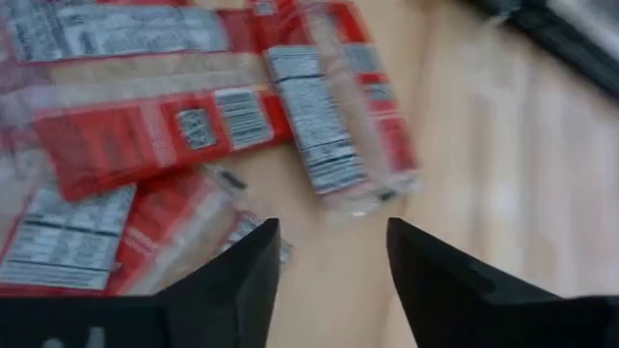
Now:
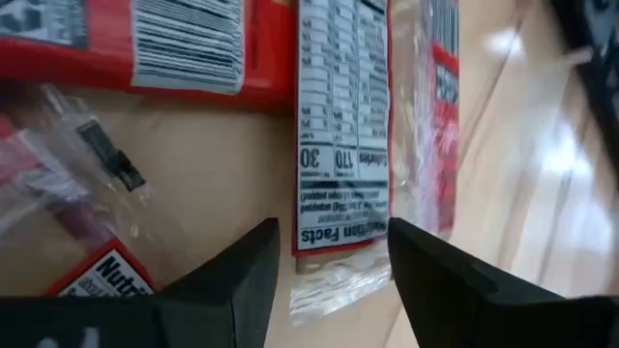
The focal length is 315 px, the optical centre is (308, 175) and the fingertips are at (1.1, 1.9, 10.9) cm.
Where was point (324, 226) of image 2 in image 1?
[328, 182]
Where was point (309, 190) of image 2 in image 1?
[315, 168]
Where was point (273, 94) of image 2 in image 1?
[284, 134]
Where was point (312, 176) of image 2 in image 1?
[312, 162]
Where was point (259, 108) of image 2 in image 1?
[281, 142]
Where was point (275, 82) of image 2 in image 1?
[282, 129]
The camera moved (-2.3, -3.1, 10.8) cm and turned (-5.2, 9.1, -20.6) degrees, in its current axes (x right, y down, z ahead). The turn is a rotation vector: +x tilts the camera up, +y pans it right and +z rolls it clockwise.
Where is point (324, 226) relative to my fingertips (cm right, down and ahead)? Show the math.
Same point in image 1: (328, 182)
Lens distortion: small
With the camera's turn undone = (328, 182) rotated by (5.2, -9.1, 20.6) degrees = (280, 152)
Shift in y = 152 - 226 = -74 px
Pixels from centre = 152 - 175 = -23 px
Depth = (focal length * move down - pixels from centre * move ahead) / shift = (315 * (-3.1) - (-23) * 10.8) / (-74) = (-976.5 - (-248.4)) / (-74) = -728.1 / (-74) = 9.8 cm
Right of the camera = (x - centre x) * depth / focal length = (324 - 308) * 9.8 / 315 = 0.5 cm
Down from the camera = (y - centre y) * depth / focal length = (226 - 175) * 9.8 / 315 = 1.6 cm
From the fingertips = (right, down, depth) - fingertips = (0.5, 1.6, 9.8) - (1.1, 1.9, 10.9) = (-0.6, -0.3, -1.1) cm
Would the fingertips close on that exact spot? yes
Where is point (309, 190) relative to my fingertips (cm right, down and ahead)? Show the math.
Same point in image 1: (315, 168)
Lens distortion: small
With the camera's turn undone = (315, 168) rotated by (5.2, -9.1, 20.6) degrees = (273, 134)
Shift in y = 134 - 190 = -56 px
Pixels from centre = 134 - 175 = -41 px
Depth = (focal length * move down - pixels from centre * move ahead) / shift = (315 * (-3.1) - (-41) * 10.8) / (-56) = (-976.5 - (-442.8)) / (-56) = -533.7 / (-56) = 9.5 cm
Right of the camera = (x - centre x) * depth / focal length = (309 - 308) * 9.5 / 315 = 0.0 cm
Down from the camera = (y - centre y) * depth / focal length = (190 - 175) * 9.5 / 315 = 0.5 cm
From the fingertips = (right, down, depth) - fingertips = (0.0, 0.5, 9.5) - (1.1, 1.9, 10.9) = (-1.1, -1.4, -1.4) cm
Would the fingertips close on that exact spot? maybe
